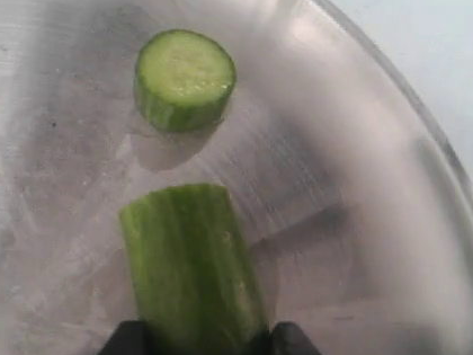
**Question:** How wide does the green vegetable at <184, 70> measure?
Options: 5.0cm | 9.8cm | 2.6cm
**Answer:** 2.6cm

